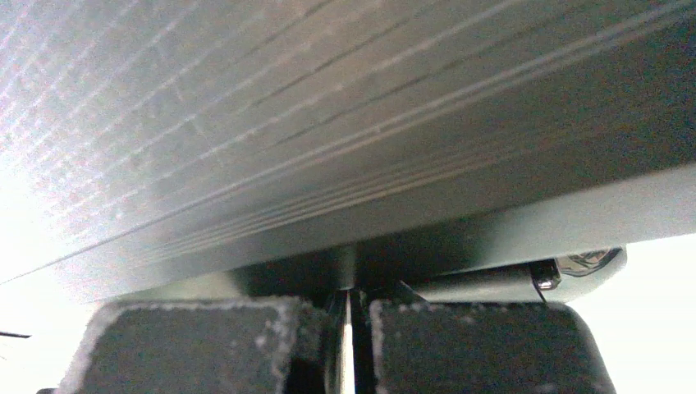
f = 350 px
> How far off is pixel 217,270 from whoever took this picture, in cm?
Looks like 9.0 cm.
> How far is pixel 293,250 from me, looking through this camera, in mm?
Maybe 80 mm.
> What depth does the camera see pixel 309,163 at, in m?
0.069 m from the camera.
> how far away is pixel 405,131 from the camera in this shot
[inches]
Depth: 2.4 in.
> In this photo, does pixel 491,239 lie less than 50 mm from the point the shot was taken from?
no
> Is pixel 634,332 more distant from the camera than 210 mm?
no
